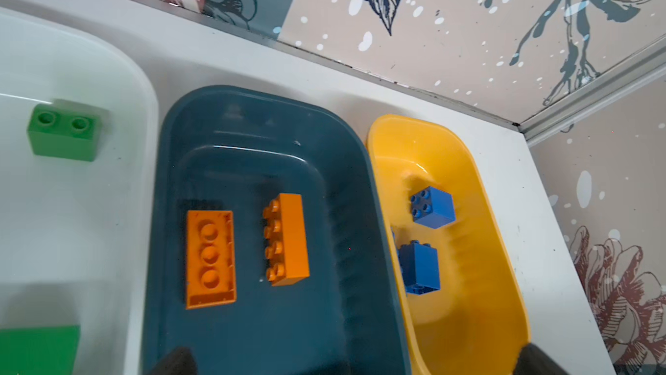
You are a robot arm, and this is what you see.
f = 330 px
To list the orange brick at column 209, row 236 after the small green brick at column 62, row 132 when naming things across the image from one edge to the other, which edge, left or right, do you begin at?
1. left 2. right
1

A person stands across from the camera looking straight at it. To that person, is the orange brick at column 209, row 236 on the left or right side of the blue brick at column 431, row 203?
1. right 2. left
1

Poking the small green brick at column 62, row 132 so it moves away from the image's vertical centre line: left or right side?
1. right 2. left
1

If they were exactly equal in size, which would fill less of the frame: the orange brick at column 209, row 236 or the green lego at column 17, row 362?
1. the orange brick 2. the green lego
1

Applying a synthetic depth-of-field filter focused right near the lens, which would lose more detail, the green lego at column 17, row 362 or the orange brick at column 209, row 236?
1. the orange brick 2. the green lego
1

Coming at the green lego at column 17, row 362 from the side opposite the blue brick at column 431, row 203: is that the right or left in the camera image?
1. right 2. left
2

